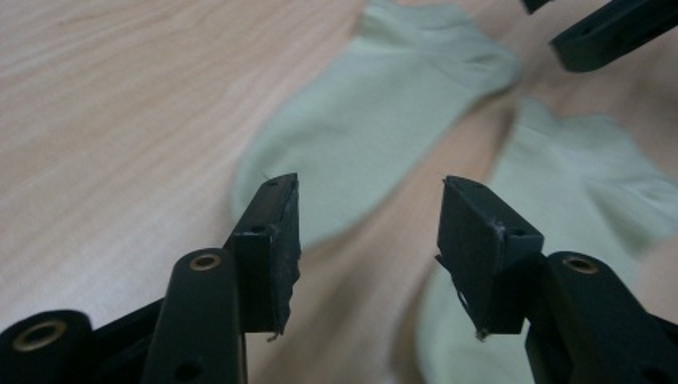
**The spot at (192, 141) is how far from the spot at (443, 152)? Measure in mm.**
Best guess: 123 mm.

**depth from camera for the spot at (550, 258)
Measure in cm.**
Its depth is about 7.0 cm.

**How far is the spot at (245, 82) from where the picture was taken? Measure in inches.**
The camera is 7.2 in from the spot at (245, 82).

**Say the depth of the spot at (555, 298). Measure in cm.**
Looks like 6.4 cm.

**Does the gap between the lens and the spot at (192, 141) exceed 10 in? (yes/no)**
No

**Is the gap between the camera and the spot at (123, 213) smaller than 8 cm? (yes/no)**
No

